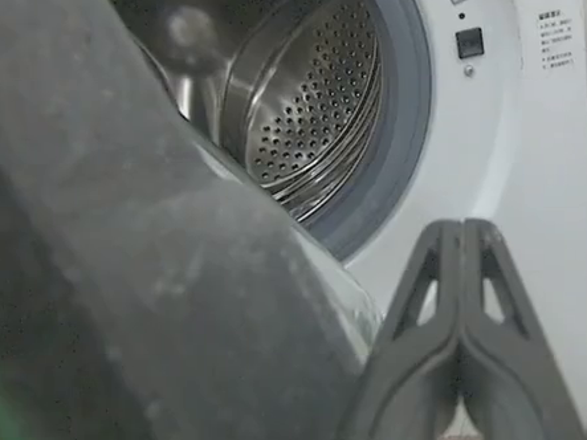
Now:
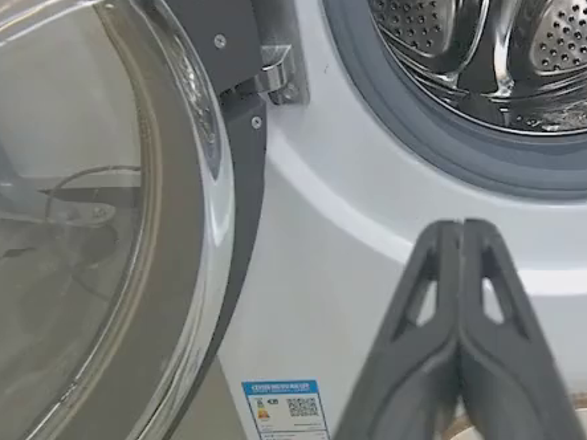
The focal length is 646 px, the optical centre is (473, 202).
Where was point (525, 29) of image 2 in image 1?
[234, 150]
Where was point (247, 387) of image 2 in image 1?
out of view
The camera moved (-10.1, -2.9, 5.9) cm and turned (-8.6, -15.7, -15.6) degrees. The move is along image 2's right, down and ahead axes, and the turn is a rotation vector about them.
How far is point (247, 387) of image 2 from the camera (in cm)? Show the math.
Same point in image 1: out of view, so can't triangulate
Depth by eye ≈ 58.8 cm
